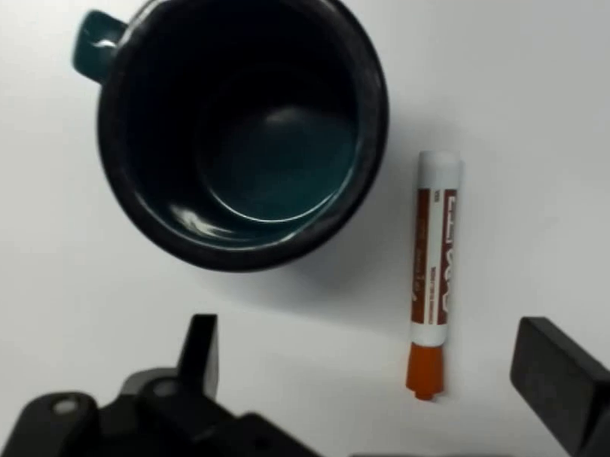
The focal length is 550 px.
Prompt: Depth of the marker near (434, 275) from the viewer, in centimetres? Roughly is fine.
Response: Estimated at 26 centimetres.

